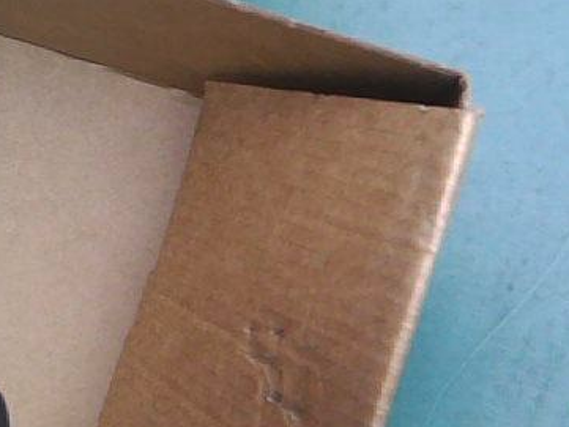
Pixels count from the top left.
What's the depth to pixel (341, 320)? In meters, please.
Approx. 0.168 m.
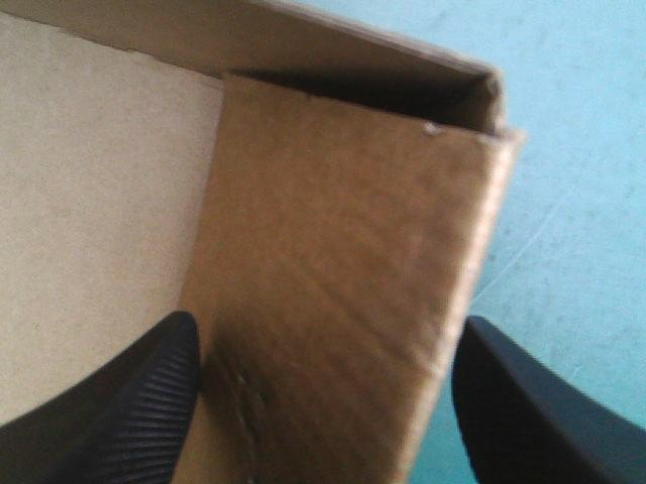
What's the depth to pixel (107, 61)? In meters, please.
Approx. 0.162 m.
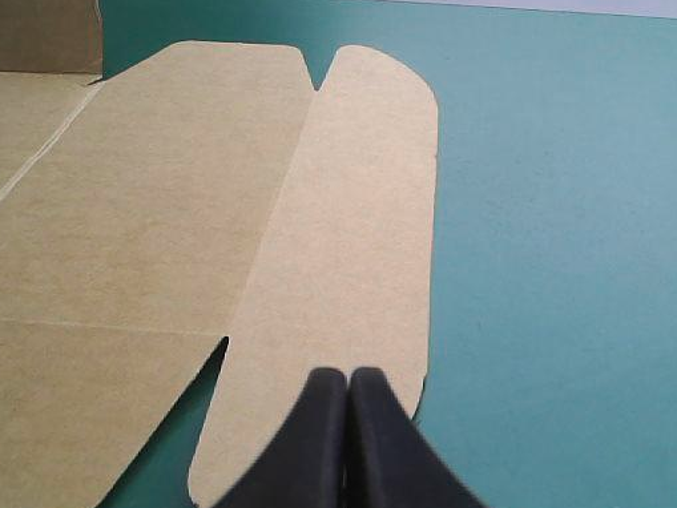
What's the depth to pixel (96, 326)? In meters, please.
Approx. 0.302 m.
